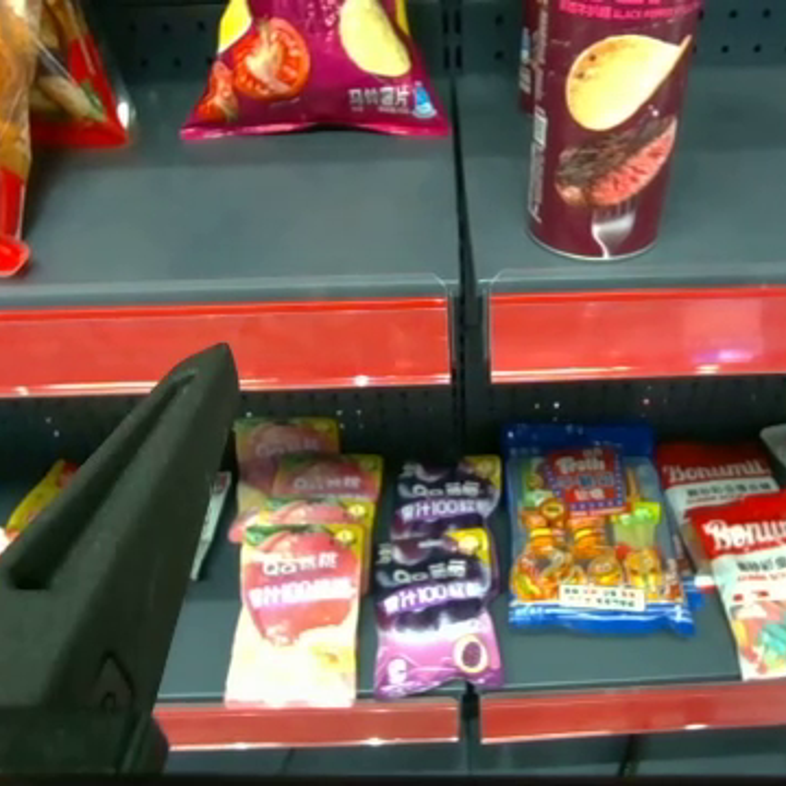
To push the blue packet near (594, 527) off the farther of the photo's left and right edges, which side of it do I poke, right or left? Right
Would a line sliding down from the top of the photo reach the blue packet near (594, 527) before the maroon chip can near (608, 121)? No
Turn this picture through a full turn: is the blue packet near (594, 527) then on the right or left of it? Right
